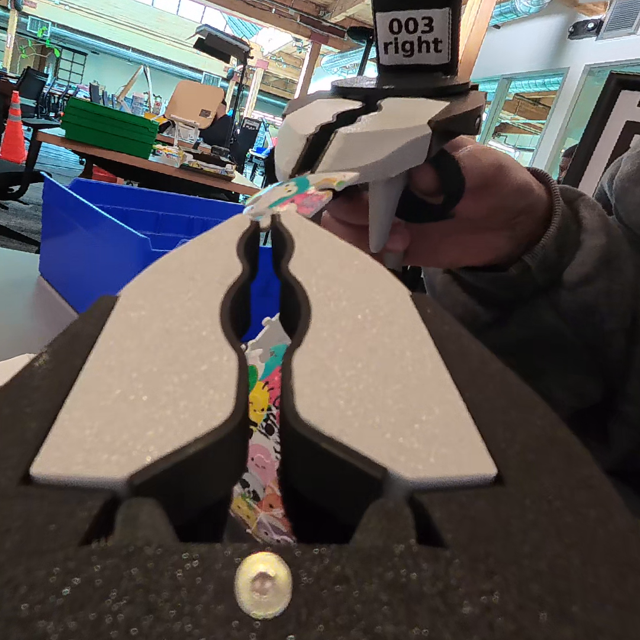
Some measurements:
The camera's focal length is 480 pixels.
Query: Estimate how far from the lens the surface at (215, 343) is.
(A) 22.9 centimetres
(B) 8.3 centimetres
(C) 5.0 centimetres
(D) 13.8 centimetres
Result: (B) 8.3 centimetres
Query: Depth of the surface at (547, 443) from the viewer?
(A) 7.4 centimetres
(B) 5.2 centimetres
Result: (A) 7.4 centimetres
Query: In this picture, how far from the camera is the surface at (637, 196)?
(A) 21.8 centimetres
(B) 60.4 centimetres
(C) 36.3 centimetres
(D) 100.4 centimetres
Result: (C) 36.3 centimetres
